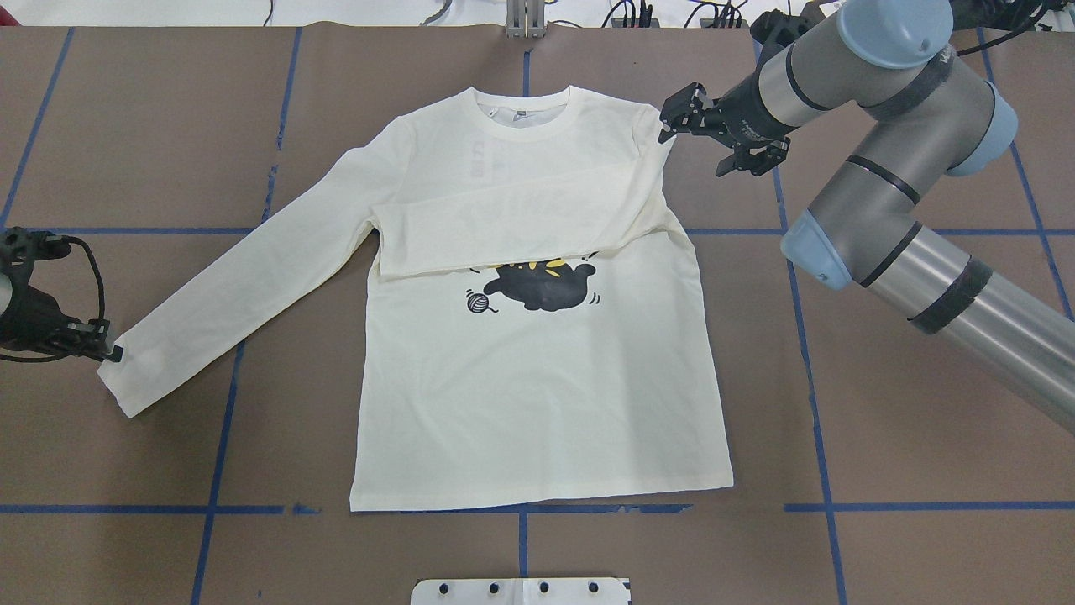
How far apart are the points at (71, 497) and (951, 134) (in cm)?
106.7
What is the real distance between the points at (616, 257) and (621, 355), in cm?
15.3
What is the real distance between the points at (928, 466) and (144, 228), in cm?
117.6
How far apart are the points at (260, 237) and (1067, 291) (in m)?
1.211
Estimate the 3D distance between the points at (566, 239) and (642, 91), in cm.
31.2
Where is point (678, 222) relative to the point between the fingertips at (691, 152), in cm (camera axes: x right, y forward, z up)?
1.1, 12.3, -7.4
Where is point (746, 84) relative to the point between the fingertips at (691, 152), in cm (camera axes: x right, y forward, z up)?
1.7, -15.5, 3.1
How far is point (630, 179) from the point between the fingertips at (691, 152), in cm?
16.8
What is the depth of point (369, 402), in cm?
80.0
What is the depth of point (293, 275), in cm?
86.5
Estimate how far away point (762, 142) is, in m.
0.637
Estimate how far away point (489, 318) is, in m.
0.849
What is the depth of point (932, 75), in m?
0.489
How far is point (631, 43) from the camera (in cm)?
103.2
